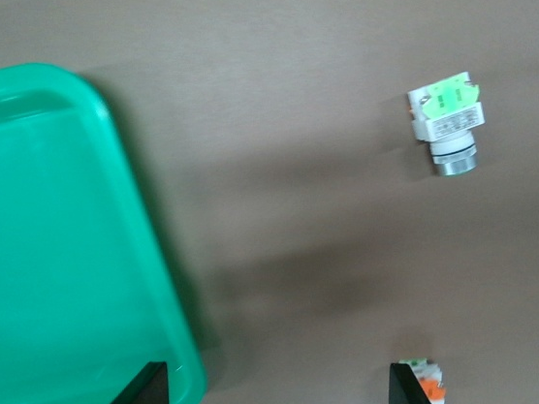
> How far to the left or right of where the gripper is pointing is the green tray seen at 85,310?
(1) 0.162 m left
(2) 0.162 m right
1
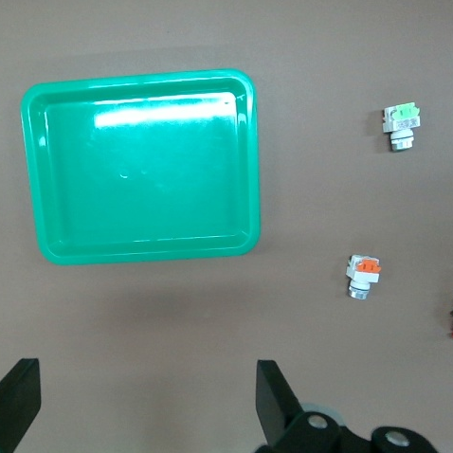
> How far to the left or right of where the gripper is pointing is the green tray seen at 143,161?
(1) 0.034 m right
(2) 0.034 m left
2
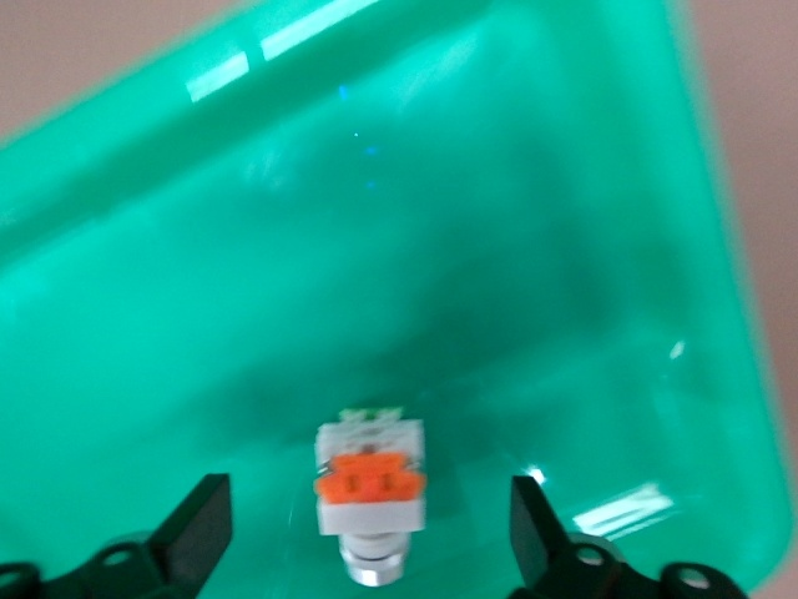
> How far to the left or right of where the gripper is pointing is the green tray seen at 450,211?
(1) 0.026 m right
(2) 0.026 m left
1
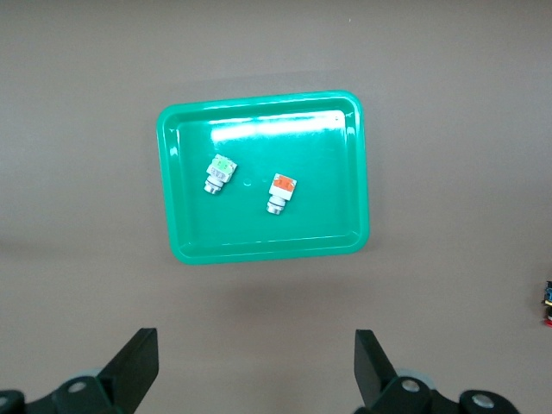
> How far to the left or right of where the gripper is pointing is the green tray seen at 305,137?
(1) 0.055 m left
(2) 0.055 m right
2
